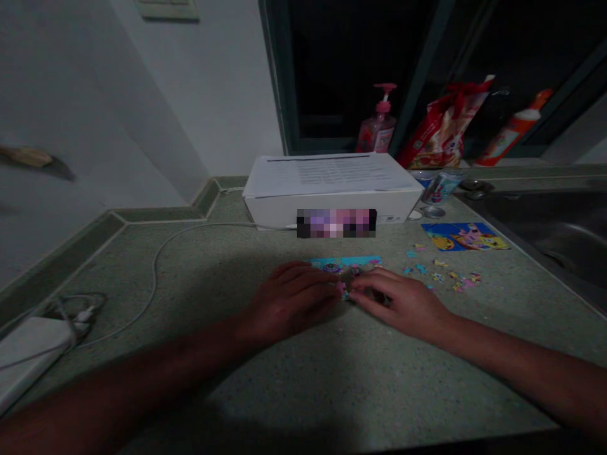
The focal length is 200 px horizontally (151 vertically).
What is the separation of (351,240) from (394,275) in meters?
0.178

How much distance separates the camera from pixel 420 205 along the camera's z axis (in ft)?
1.633

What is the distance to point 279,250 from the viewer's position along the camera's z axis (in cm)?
41.0

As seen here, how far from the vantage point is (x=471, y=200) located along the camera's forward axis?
51.1 centimetres

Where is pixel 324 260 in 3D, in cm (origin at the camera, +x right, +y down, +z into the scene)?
(4.1, 8.5, 37.7)

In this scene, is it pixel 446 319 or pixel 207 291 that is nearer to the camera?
pixel 446 319

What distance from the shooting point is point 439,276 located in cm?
33.1

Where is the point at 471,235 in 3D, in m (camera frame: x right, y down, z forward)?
(0.374, 0.025, 0.402)

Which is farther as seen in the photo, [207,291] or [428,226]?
[428,226]

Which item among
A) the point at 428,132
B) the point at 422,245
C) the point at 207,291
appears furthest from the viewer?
the point at 428,132

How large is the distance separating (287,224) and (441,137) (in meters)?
0.510

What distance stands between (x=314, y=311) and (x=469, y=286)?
28.0 centimetres

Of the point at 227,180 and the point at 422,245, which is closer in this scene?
the point at 422,245

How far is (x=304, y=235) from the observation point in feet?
1.376

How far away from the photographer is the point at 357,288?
0.276 m

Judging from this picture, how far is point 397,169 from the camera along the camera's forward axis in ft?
1.355

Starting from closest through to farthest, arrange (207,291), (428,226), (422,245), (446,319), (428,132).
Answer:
(446,319) → (207,291) → (422,245) → (428,226) → (428,132)

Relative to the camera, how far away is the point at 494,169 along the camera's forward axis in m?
0.612

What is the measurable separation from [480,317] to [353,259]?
219 millimetres

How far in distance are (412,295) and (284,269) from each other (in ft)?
0.532

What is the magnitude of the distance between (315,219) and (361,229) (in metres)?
0.107

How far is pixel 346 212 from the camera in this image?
1.377 feet

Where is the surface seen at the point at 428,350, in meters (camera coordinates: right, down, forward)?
(0.166, 0.217, 0.247)
